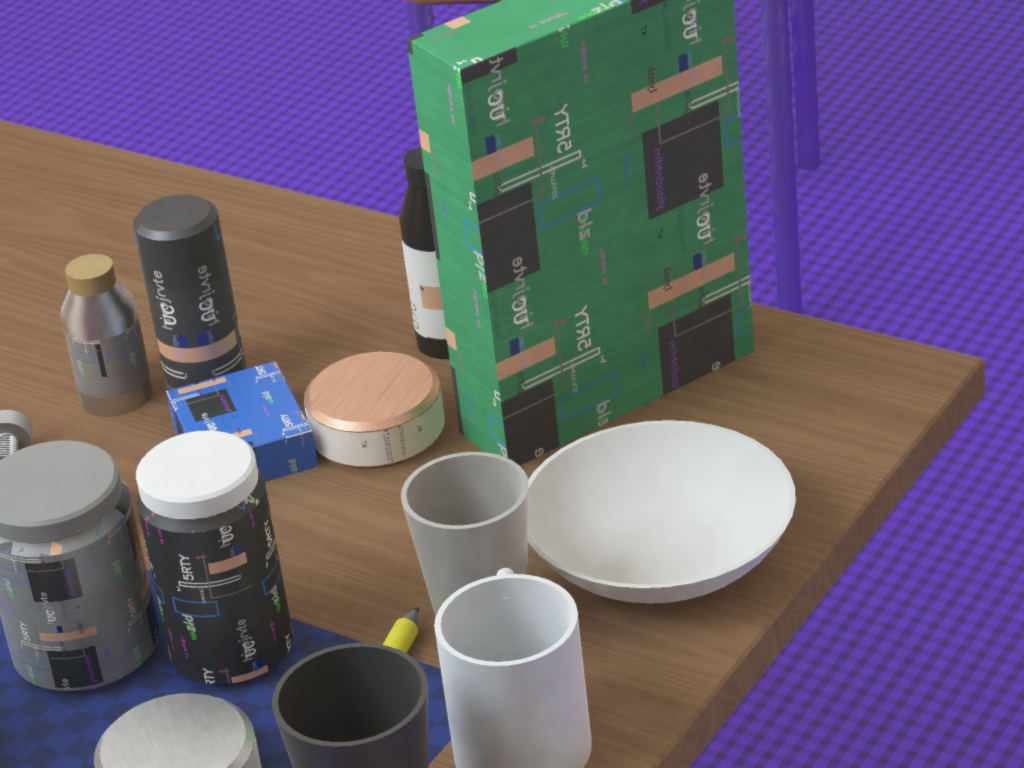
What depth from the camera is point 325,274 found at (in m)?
1.877

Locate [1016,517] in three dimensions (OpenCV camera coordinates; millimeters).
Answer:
(513, 136, 2783)

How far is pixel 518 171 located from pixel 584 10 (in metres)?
0.099

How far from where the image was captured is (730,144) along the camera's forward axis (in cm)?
165.6

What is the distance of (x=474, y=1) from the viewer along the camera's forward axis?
9.508 feet

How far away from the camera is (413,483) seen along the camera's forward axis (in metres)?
1.508

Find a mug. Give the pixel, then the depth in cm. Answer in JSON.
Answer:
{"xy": [515, 694], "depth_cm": 138.7}

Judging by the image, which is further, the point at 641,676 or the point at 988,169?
the point at 988,169

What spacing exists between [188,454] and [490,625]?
0.622ft

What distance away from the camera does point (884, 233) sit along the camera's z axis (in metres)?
3.259

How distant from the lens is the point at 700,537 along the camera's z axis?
158.6 cm

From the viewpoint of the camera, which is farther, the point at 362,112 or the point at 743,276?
the point at 362,112

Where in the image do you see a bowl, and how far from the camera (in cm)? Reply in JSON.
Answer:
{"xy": [658, 509], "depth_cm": 161.2}

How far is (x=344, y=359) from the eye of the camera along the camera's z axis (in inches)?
67.80

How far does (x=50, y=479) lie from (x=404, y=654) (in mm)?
250

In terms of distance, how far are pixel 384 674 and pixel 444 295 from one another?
0.330 meters

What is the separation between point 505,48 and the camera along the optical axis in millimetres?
1527

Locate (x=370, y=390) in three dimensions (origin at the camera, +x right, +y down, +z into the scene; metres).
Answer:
(-0.087, 0.004, 1.690)
